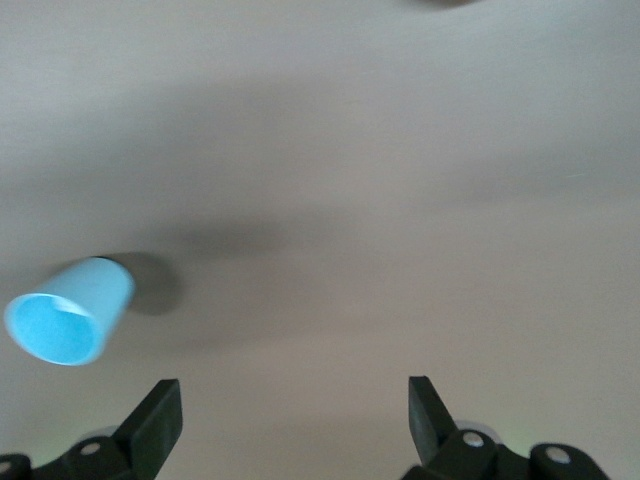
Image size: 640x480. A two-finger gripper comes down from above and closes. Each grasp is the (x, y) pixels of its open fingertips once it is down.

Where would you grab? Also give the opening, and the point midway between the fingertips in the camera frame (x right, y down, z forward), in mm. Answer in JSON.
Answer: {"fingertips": [[30, 277], [118, 341]], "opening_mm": 90, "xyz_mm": [-217, 61, 339]}

